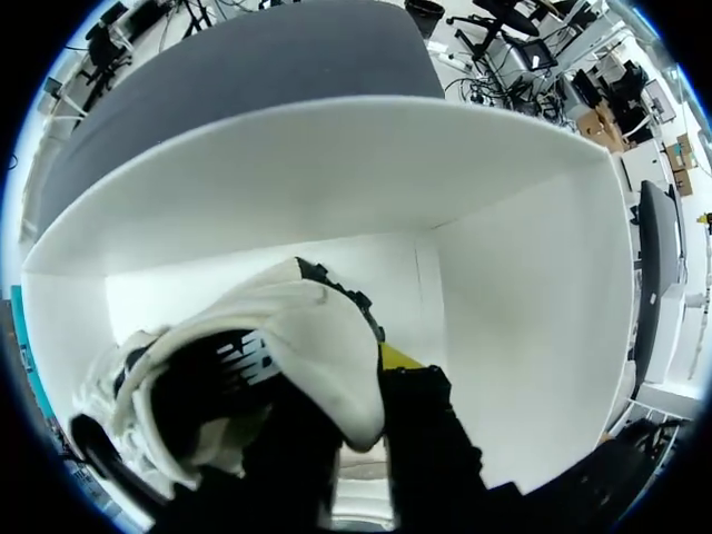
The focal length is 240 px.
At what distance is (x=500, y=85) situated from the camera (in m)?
0.956

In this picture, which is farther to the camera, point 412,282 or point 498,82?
point 498,82

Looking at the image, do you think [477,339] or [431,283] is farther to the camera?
[431,283]

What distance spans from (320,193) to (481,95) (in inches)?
59.04

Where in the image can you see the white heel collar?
(295, 327)

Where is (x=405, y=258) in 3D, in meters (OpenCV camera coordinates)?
(0.032, -0.003, 0.168)

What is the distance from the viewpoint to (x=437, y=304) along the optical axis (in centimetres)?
16.7

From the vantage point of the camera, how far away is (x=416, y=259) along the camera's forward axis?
0.552 feet

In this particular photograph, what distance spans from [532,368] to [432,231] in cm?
11.9

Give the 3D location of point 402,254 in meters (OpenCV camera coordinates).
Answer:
(0.030, -0.006, 0.168)

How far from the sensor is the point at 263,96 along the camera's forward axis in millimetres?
172

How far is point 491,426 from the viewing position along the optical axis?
104mm

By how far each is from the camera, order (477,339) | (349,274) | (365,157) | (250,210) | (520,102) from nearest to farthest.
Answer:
(365,157)
(250,210)
(477,339)
(349,274)
(520,102)

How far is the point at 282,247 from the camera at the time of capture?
16.5 centimetres

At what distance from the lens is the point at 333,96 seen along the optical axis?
0.576 ft

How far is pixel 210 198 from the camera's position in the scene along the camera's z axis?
6.9 cm

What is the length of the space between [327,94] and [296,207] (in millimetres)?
155
